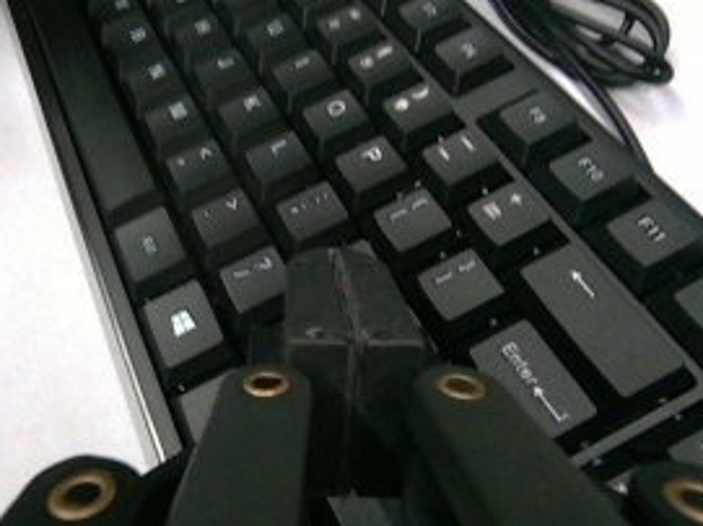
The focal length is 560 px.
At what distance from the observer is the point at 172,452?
0.348 ft

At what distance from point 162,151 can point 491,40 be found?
3.71 inches

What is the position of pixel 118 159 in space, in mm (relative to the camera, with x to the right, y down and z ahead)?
(-65, -29, 149)

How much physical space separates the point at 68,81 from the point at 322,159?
88mm

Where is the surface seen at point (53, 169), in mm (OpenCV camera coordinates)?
(-95, -30, 168)

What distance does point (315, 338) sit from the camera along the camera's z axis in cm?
7.6

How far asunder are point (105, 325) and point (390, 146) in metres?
0.09

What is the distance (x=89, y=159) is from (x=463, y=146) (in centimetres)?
10.1

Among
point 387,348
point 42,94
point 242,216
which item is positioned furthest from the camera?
point 42,94

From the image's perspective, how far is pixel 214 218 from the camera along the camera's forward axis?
5.37 inches

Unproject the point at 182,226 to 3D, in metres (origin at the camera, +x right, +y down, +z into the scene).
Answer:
(-0.044, -0.009, 0.142)

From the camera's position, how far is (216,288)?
5.20 inches

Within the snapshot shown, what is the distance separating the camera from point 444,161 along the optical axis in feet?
0.46

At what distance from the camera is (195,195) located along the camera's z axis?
0.464 feet

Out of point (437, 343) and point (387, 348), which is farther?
point (437, 343)

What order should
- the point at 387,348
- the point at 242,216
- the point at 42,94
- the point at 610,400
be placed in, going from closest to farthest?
the point at 387,348
the point at 610,400
the point at 242,216
the point at 42,94

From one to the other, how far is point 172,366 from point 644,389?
94 millimetres

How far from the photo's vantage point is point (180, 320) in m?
0.13

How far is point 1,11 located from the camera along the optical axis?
0.21 metres

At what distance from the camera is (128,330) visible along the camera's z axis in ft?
0.42

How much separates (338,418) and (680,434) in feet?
0.23

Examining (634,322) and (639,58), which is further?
(639,58)

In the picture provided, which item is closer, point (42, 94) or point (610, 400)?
point (610, 400)
